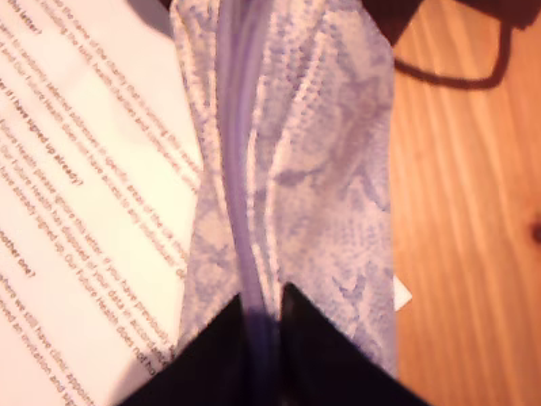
Now determine: pixel (300, 87) or pixel (458, 402), which is farther from the camera?
=> Pixel (458, 402), it's more distant.
Tell me the distance from the viewpoint to pixel (126, 80). [inches]
=> Depth: 8.3 inches.
Order pixel (231, 100) and pixel (8, 177) by distance to the camera: which is closest?
=> It's pixel (231, 100).
Is pixel (220, 349) more distant from the camera than 3 inches?
=> yes
